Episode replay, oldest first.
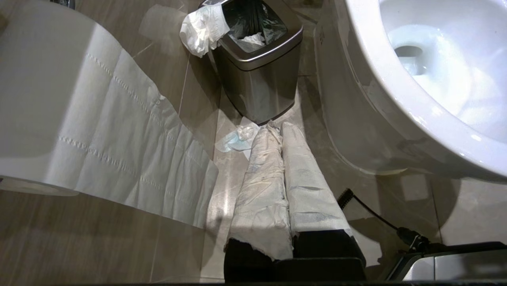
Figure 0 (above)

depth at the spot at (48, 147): 5.2 inches
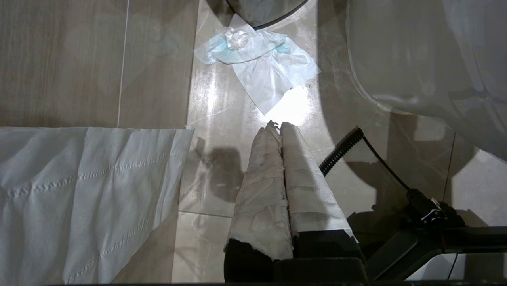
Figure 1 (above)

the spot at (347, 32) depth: 22.8 inches
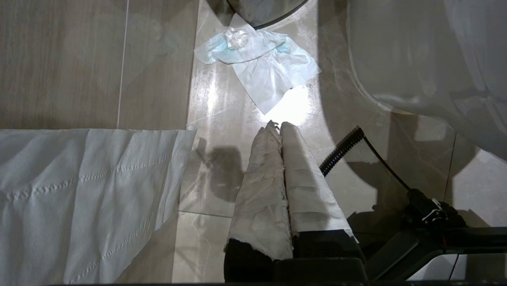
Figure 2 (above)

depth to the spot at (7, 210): 3.3 inches
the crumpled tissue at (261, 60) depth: 22.4 inches
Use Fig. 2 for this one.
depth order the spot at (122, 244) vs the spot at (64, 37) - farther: the spot at (64, 37)
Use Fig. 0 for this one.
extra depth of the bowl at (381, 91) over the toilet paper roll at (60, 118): 8.6 inches
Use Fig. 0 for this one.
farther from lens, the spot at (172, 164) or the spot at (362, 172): the spot at (362, 172)
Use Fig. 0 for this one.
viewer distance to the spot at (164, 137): 9.9 inches
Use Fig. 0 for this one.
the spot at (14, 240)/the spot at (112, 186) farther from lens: the spot at (14, 240)
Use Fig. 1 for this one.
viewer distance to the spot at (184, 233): 23.6 inches
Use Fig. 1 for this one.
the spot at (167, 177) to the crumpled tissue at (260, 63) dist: 16.1 inches
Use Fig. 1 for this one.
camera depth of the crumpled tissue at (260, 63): 22.5 inches
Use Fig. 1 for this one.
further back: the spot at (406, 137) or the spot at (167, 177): the spot at (406, 137)
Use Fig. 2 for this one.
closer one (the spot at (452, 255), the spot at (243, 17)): the spot at (452, 255)
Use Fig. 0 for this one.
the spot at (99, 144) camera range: 6.4 inches
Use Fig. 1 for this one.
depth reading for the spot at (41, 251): 4.1 inches
